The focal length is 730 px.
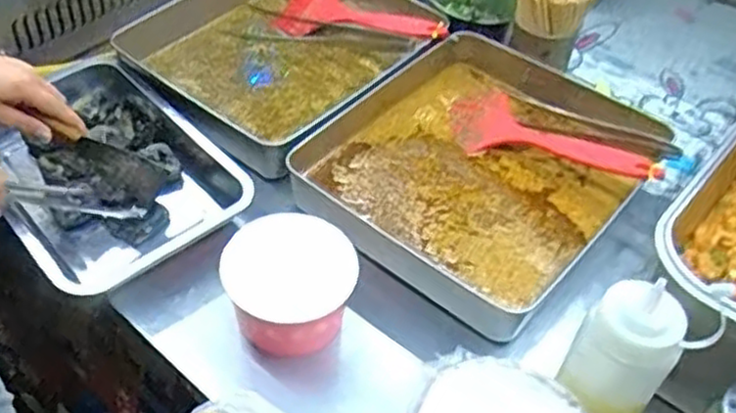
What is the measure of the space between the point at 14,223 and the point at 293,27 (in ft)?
1.540

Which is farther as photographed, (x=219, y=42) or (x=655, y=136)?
(x=219, y=42)

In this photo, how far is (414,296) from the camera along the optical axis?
0.718 metres

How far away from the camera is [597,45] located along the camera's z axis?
1054mm

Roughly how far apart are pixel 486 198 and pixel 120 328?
41.2 cm

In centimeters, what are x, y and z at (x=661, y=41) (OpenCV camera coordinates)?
(42.6, -24.1, 108.7)

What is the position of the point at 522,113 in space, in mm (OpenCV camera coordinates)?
(183, -112, 882)

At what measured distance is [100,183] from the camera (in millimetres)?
735

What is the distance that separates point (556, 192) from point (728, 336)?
0.298 m

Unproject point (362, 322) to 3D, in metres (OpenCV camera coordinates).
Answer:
(-0.006, 0.108, 0.680)

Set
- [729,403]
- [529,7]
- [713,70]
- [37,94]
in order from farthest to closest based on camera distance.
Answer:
[713,70] → [529,7] → [37,94] → [729,403]

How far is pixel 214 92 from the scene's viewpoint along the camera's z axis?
2.904 feet

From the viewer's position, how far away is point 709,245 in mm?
718

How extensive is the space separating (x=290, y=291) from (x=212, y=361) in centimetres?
17.1

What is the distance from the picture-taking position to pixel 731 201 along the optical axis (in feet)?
2.486

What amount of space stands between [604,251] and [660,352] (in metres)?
0.282

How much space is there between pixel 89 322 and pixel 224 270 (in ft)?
0.866

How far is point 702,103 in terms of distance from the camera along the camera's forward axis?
973mm

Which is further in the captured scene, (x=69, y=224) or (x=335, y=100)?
(x=335, y=100)

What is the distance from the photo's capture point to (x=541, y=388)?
56.8 centimetres

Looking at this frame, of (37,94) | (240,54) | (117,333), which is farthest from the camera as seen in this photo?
(240,54)

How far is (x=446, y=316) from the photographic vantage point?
2.307 ft

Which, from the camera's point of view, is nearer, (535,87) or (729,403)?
(729,403)
